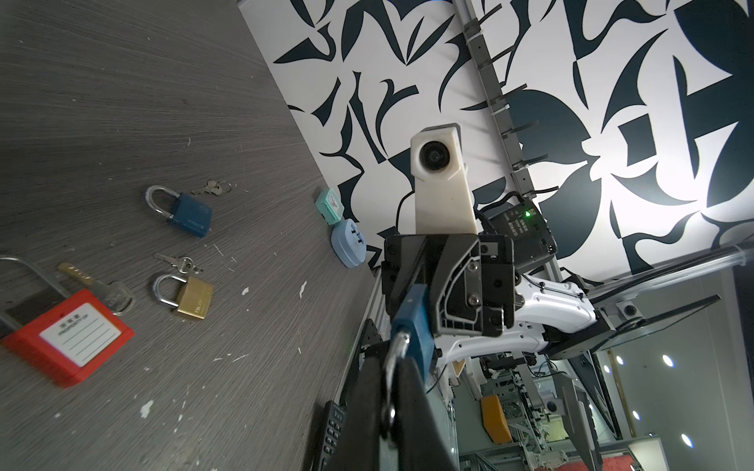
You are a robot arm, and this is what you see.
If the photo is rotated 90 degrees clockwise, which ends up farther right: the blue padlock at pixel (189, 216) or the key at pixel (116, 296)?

the blue padlock

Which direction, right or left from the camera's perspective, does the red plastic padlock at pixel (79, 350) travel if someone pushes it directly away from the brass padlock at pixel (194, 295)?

left

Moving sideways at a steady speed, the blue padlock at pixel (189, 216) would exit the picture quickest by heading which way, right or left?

left

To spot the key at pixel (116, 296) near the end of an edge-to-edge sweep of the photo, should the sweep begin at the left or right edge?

right

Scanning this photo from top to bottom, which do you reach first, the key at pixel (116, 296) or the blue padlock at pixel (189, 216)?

the blue padlock

